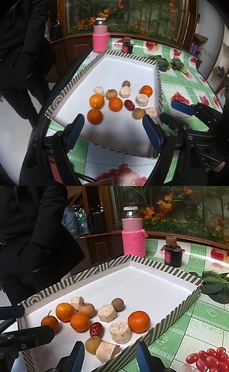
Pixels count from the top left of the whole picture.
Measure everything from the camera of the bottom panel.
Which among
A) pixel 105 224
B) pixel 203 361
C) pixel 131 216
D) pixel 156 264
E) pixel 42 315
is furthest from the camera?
pixel 105 224

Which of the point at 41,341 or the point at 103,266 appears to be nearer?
the point at 41,341

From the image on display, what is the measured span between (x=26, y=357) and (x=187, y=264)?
0.494m

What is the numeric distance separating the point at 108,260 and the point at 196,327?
0.359 m

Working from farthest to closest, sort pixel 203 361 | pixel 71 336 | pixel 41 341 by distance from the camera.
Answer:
pixel 71 336
pixel 203 361
pixel 41 341

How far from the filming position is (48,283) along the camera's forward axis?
23.50 inches

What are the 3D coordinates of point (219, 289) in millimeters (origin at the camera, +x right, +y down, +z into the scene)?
(233, 9, 246)

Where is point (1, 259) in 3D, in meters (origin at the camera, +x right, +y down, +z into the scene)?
(-0.511, -0.126, 0.485)

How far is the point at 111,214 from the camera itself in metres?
1.340

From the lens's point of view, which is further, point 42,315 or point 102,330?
point 42,315

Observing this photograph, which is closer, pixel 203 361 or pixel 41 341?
pixel 41 341

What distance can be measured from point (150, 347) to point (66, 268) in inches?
23.31

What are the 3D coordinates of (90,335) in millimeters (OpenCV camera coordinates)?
(-34, 80, 186)

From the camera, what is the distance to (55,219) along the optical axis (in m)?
0.486

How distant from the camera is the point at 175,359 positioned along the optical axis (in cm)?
14.5

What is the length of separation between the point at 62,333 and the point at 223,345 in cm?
26.3

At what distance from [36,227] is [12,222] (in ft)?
0.462

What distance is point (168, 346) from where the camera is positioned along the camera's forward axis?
165mm

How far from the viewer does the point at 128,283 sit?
12.95 inches

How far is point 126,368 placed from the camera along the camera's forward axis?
0.476 ft

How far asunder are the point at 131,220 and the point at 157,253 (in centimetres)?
17.0

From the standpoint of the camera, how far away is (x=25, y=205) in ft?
1.495

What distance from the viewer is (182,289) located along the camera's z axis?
28.4 cm
